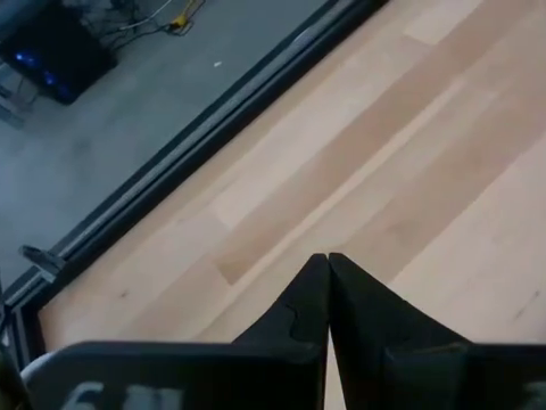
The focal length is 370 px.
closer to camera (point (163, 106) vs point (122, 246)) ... point (122, 246)
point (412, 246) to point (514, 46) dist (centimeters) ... 23.2
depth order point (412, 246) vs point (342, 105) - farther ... point (342, 105)
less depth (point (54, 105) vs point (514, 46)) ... point (514, 46)
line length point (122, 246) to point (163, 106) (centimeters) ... 206.6
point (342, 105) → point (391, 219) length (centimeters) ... 15.0
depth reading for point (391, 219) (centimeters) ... 30.2
